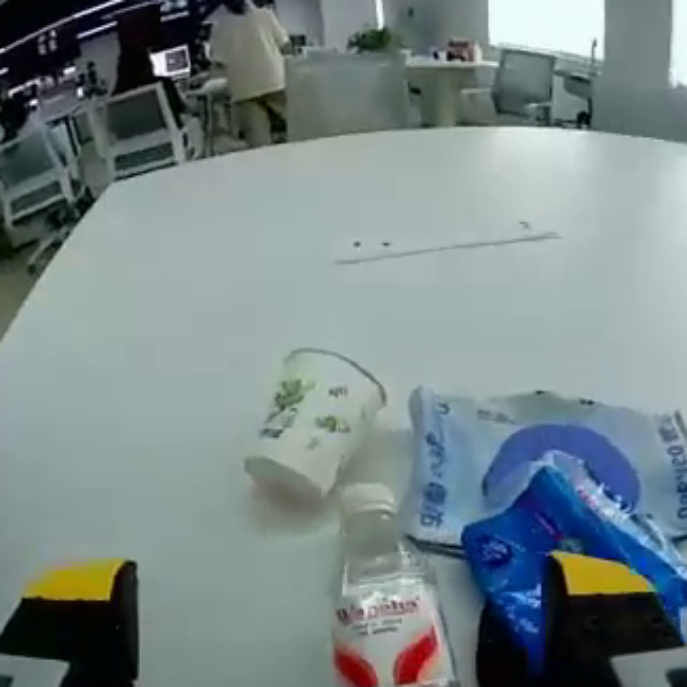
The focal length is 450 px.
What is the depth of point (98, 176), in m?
2.584
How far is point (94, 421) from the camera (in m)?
0.346
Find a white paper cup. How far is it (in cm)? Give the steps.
Location: (328, 402)
Edges: (279, 492), (346, 357)
Size in pixels = sqrt((346 - 279)^2 + (492 - 357)^2) = 151 px
Actual size ≈ 9.3 cm
Distance from the camera = focal length * actual size / size in pixels = 450 * 9.3 / 151 = 27.7 cm
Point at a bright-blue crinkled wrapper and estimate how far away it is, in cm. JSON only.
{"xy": [563, 510], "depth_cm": 20.2}
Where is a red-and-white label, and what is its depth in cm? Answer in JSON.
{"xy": [390, 626], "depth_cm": 16.6}
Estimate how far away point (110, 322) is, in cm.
45.6
